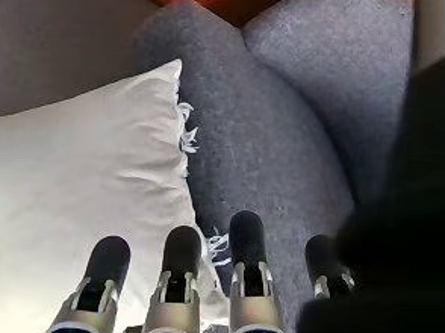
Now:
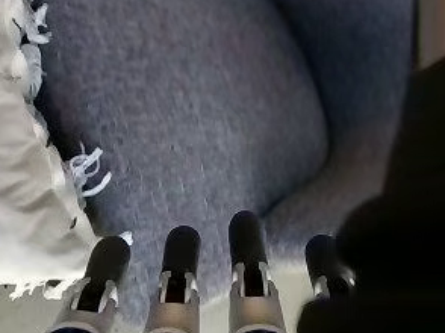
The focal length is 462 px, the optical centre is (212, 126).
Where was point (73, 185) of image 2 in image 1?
[209, 256]
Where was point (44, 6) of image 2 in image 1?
[196, 128]
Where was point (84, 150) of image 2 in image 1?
[217, 232]
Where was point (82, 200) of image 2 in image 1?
[214, 268]
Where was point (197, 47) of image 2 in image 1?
[284, 163]
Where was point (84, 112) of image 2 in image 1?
[219, 205]
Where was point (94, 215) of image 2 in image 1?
[223, 279]
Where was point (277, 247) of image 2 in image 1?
hidden
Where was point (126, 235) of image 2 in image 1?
hidden
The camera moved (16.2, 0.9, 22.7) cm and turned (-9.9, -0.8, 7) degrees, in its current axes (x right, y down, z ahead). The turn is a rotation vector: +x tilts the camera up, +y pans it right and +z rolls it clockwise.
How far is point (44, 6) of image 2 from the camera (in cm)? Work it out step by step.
In image 1: (196, 128)
Lens distortion: small
Without the rotation = (196, 128) rotated by (9.9, 0.8, -7) degrees = (198, 49)
Parallax in x = 198 - 44 = 154 px
Pixels from centre = 198 - 212 = -14 px
Depth = (focal length * move right - pixels from centre * move ahead) / parallax = (462 * 16.2 - (-14) * 22.7) / 154 = (7484.4 - (-317.8)) / 154 = 7802.2 / 154 = 50.7 cm
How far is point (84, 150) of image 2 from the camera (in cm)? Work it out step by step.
In image 1: (217, 232)
Lens distortion: small
Without the rotation = (217, 232) rotated by (9.9, 0.8, -7) degrees = (231, 149)
Parallax in x = 231 - 84 = 147 px
Pixels from centre = 231 - 212 = 19 px
Depth = (focal length * move right - pixels from centre * move ahead) / parallax = (462 * 16.2 - 19 * 22.7) / 147 = (7484.4 - 431.3) / 147 = 7053.1 / 147 = 48.0 cm
